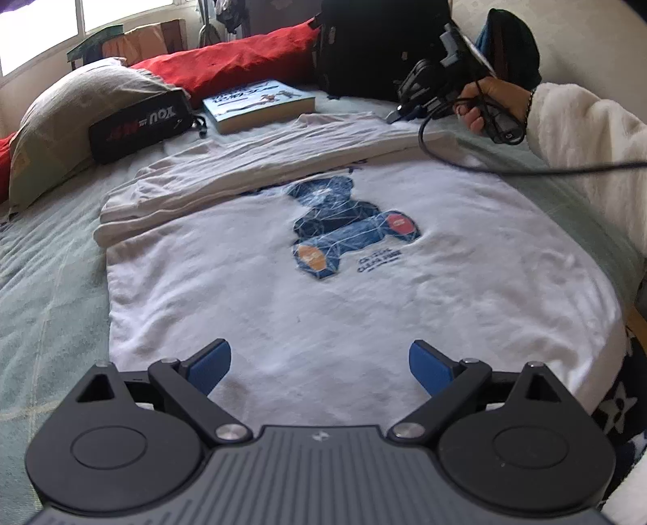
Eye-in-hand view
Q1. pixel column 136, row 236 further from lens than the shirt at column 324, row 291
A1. Yes.

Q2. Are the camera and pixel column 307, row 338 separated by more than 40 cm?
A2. No.

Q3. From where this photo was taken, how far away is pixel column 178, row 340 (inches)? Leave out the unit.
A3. 6.7

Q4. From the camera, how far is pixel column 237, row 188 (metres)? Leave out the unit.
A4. 0.283

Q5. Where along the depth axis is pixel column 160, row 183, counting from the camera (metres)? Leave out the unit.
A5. 0.314

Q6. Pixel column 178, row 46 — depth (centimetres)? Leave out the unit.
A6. 123.9

